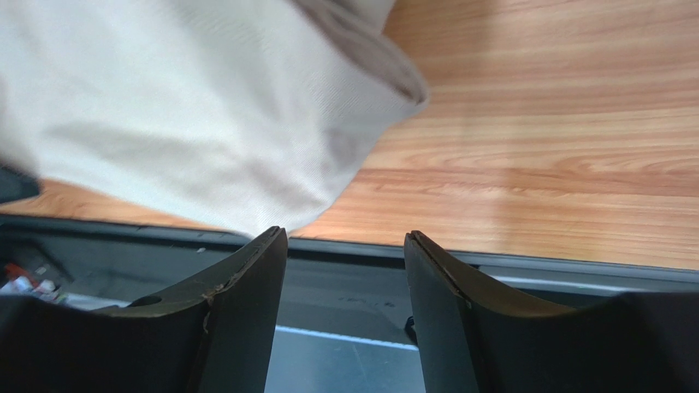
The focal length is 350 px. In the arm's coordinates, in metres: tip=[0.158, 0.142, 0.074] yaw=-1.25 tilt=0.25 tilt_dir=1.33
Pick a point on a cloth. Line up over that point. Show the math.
Cloth: at (207, 108)
Spot straight below the gripper: (365, 161)
Error right in the image: about -0.078 m
Error up in the image: about 0.029 m
Image right, in the arm's axes = (cos(yaw), sin(yaw)) = (cos(-1.25), sin(-1.25)) = (0.315, -0.949)
Image up, in the arm's axes = (-sin(yaw), cos(yaw)) = (0.949, 0.315)
Move = error right * image right + error up * image up = -0.078 * (0.315, -0.949) + 0.029 * (0.949, 0.315) = (0.003, 0.083) m
Goal = tip + move = (0.158, 0.142) + (0.003, 0.083) = (0.161, 0.225) m
Length of the move = sqrt(0.003^2 + 0.083^2) = 0.083 m
Lined up before moving (within 0.02 m)? 0.083 >= 0.02, so no
